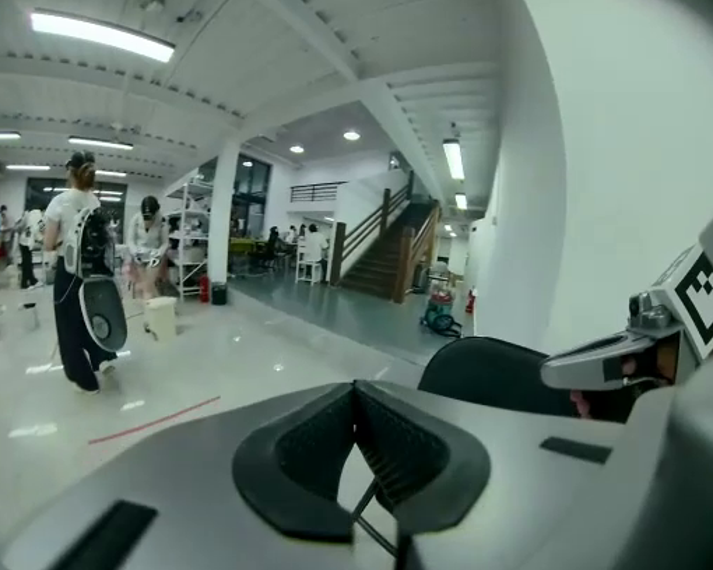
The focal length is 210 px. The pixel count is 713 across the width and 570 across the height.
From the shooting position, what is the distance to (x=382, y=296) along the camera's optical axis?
12.363ft

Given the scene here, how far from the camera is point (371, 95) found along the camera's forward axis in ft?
5.260

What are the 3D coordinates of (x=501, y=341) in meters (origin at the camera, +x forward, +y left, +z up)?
(0.453, -0.351, -0.140)

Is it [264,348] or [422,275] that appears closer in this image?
[264,348]

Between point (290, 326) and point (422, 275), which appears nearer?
point (290, 326)

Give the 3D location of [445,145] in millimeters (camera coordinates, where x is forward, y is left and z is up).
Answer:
(2123, -1059, 1638)

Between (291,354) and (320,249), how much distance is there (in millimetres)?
2488

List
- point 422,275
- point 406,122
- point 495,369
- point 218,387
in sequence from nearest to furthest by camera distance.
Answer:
1. point 495,369
2. point 218,387
3. point 406,122
4. point 422,275

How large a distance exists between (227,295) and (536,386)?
11.814 feet

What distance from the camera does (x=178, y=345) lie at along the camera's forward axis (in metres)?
1.664

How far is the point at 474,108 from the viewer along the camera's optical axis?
1.738m

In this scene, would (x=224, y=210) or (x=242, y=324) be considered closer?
(x=242, y=324)

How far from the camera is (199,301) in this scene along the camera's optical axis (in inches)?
114.33

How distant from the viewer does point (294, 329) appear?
88.88 inches

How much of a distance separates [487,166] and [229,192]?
4.268 m

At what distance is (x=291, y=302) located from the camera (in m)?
2.756

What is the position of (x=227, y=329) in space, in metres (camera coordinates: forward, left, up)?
(2.248, 1.519, -0.531)

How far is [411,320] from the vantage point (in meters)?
2.683

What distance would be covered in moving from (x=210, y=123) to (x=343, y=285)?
3.722 meters

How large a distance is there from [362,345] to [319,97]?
2.466 meters

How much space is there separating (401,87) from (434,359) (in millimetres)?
2515

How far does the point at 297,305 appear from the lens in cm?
268.1

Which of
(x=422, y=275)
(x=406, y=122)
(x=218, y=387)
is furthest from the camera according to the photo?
(x=422, y=275)
